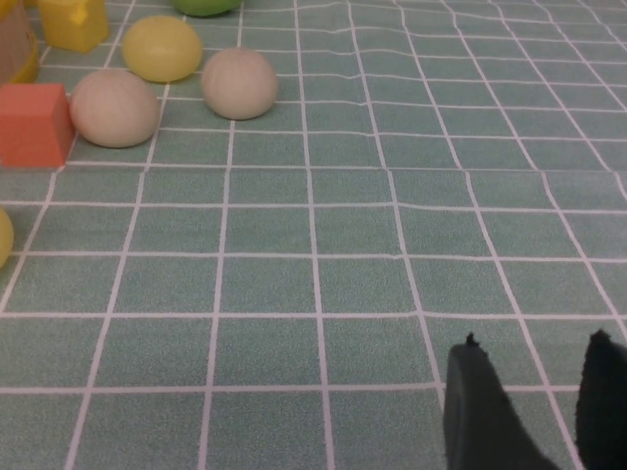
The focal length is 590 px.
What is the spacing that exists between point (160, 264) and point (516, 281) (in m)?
0.180

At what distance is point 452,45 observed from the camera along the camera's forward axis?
503 mm

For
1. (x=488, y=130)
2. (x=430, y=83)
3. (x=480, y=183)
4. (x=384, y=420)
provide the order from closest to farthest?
(x=384, y=420), (x=480, y=183), (x=488, y=130), (x=430, y=83)

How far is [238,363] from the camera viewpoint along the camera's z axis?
0.255m

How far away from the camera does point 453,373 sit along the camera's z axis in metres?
0.099

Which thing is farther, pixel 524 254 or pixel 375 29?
pixel 375 29

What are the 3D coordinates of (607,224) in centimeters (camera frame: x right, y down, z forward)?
(16.6, -0.6, 34.1)

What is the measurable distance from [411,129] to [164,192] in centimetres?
17.1

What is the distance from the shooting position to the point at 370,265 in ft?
1.002

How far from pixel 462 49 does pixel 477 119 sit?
10.9 centimetres

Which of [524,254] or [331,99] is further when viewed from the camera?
[331,99]

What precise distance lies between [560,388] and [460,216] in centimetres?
11.5

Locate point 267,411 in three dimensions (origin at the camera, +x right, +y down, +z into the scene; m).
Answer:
(-0.019, 0.072, 0.239)

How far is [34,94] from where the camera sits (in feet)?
1.109

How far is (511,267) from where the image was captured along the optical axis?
0.310m

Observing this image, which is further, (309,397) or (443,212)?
(443,212)

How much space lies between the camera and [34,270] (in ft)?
0.943

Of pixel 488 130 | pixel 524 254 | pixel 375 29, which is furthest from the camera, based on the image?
pixel 375 29

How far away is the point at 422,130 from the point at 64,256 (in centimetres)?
24.0

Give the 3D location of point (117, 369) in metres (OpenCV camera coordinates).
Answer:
(-0.083, 0.057, 0.250)

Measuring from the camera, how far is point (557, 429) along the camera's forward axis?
0.794ft

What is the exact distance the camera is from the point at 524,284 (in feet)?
0.991

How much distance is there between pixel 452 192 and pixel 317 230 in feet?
0.293
